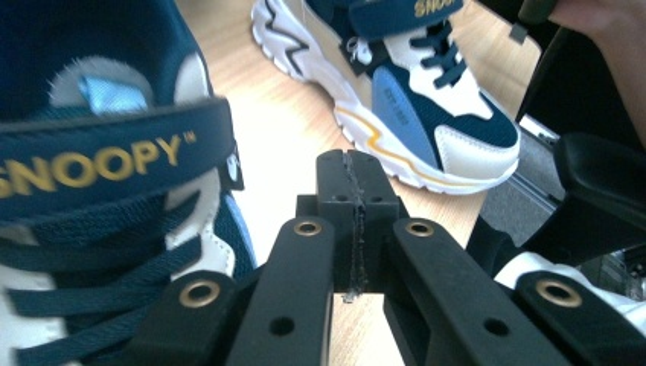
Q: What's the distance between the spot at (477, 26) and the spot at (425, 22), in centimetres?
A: 27.8
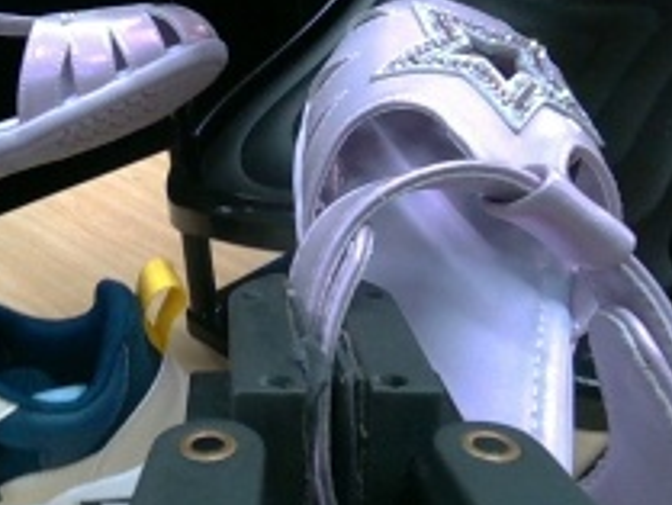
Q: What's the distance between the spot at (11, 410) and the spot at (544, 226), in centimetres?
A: 20.3
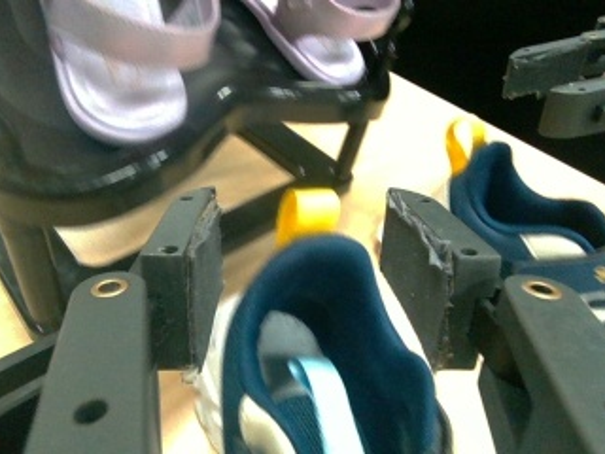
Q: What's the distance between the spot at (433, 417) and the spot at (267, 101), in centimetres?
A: 17.4
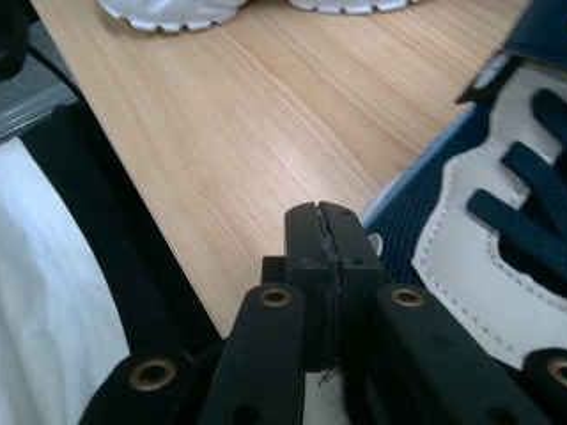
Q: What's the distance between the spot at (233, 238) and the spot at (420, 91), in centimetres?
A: 11.5
